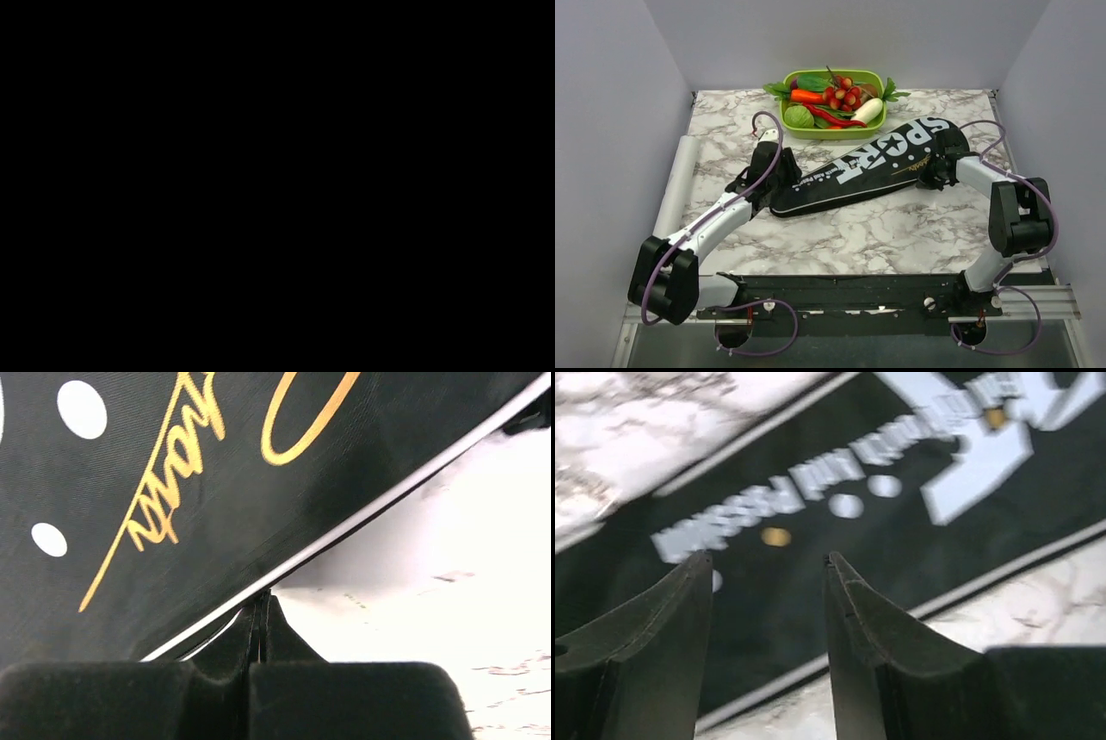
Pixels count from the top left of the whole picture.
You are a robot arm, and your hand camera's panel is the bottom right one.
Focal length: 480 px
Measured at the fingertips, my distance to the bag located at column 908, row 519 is 7.0 inches.
